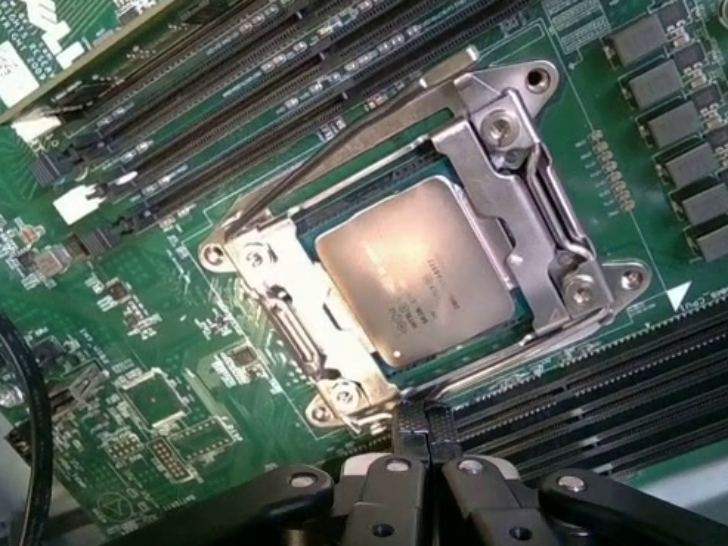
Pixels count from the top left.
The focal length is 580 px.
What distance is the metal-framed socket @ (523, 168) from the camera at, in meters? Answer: About 0.137 m.
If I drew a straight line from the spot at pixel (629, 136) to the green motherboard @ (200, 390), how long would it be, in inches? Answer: About 5.5 in.
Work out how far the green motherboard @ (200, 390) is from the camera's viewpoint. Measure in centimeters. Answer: About 17.9 cm.
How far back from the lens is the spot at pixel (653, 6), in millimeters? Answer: About 124 mm.
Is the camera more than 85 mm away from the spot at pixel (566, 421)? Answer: Yep.
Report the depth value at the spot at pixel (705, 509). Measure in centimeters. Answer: About 16.5 cm.
